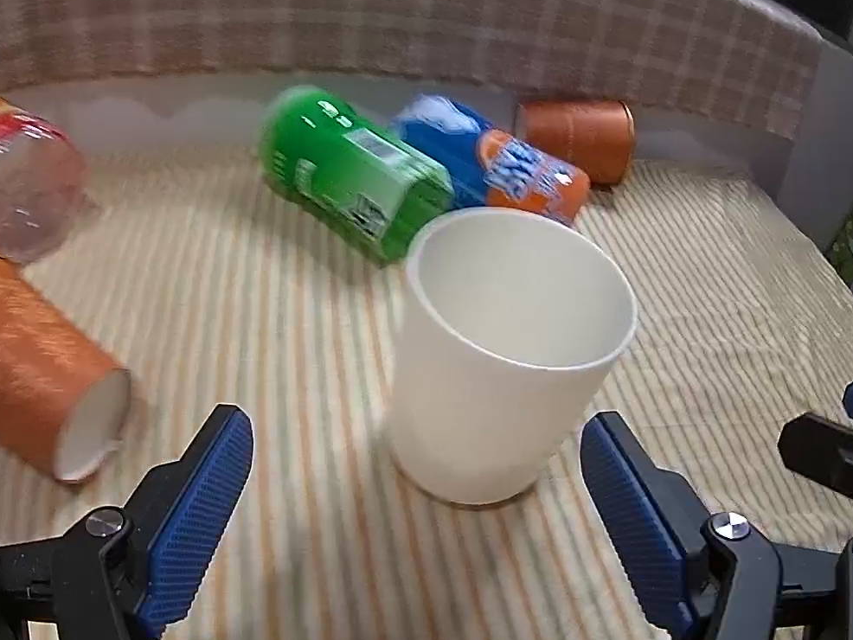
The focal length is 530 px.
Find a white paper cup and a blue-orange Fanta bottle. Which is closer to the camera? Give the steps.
White paper cup: pixel (499, 363), depth: about 13.9 cm
Blue-orange Fanta bottle: pixel (497, 169), depth: about 30.3 cm
Compare the depths: 13.9 < 30.3
Closer to the camera: white paper cup
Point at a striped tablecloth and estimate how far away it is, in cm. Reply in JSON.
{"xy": [323, 595], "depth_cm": 16.5}
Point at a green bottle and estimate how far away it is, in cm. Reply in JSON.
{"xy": [357, 185], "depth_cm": 28.5}
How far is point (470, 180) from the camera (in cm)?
31.1
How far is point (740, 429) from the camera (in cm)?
24.8
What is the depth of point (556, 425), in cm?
16.4
